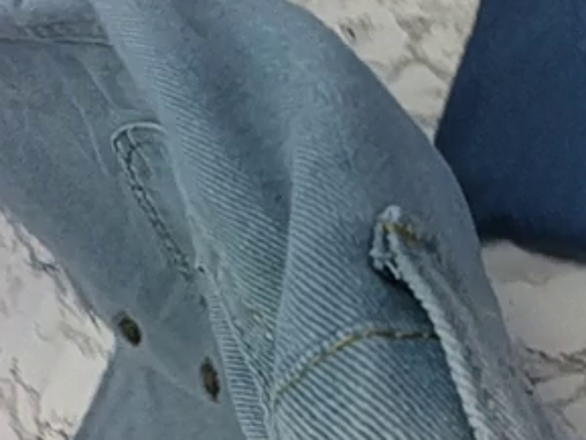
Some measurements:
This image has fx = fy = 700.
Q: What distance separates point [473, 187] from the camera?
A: about 0.339 meters
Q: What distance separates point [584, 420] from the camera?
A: about 0.289 meters
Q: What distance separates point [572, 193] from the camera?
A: about 0.307 meters
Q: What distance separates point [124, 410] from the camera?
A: about 0.456 meters
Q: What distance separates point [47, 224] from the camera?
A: about 0.326 meters
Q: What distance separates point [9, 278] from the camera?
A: about 0.605 meters
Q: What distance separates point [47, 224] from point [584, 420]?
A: about 0.269 meters
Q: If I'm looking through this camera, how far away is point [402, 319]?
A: about 0.094 meters
